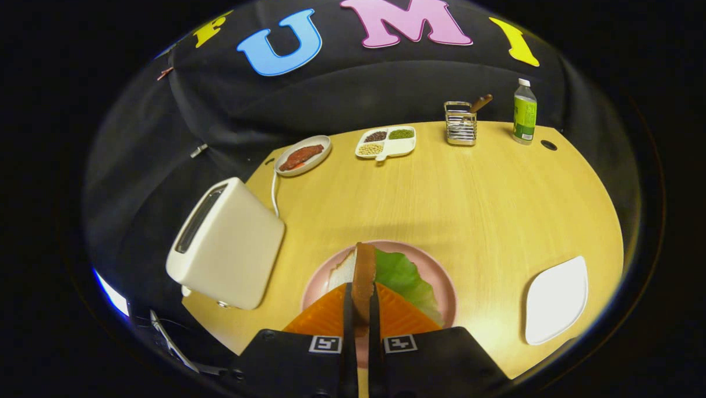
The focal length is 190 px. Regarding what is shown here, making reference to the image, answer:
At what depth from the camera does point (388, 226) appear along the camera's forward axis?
299mm

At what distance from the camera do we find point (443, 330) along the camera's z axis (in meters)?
0.060

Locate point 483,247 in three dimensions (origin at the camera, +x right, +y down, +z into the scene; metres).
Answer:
(0.182, 0.075, 0.214)

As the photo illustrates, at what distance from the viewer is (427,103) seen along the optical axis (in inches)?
19.99

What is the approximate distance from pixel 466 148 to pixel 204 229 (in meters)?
0.529

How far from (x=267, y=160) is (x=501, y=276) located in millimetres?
827

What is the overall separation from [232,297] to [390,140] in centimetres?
51.6

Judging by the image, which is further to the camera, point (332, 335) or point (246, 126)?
point (246, 126)

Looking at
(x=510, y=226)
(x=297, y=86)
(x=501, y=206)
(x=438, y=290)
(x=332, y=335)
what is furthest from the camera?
(x=297, y=86)

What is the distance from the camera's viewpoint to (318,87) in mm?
539

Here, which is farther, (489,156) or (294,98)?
(294,98)

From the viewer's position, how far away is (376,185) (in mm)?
385

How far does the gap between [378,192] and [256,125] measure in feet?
2.244

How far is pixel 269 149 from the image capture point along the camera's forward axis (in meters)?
0.810

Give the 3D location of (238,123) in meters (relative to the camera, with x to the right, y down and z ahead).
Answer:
(-0.530, -0.407, 0.702)

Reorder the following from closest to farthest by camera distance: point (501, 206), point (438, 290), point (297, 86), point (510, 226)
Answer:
point (438, 290), point (510, 226), point (501, 206), point (297, 86)

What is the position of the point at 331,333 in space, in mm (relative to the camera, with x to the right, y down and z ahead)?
(-12, 76, 72)

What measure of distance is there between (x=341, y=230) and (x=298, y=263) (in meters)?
0.099

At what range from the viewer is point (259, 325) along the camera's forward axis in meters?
0.219

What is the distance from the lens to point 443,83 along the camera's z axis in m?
0.433

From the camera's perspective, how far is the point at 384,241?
25.0cm

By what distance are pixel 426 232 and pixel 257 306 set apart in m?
0.318
